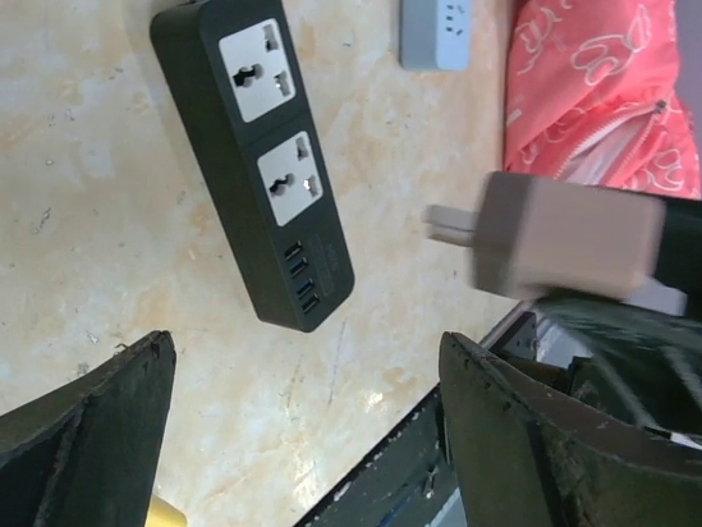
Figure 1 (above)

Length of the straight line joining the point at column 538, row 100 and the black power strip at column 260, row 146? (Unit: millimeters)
Approximately 319 millimetres.
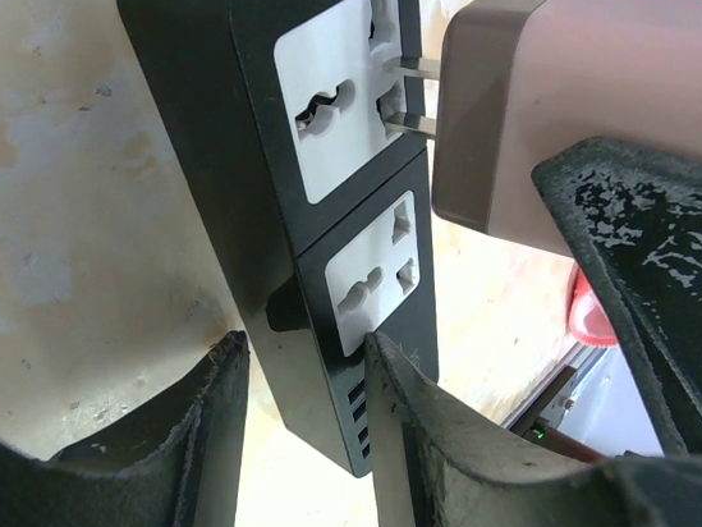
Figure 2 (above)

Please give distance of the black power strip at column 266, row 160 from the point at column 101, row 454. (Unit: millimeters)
Around 57 millimetres, point to point.
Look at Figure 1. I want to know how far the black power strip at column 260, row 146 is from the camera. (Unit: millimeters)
That's 235 millimetres.
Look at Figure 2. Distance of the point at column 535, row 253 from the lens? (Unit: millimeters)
The camera is 333 millimetres from the point at column 535, row 253.
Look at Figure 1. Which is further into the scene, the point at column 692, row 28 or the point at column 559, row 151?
The point at column 692, row 28 is more distant.
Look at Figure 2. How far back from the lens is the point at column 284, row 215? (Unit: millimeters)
Somewhere near 110 millimetres.
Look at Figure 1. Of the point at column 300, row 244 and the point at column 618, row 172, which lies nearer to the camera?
I'd say the point at column 300, row 244.
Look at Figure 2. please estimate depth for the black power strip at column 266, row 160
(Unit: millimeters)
Its depth is about 101 millimetres.
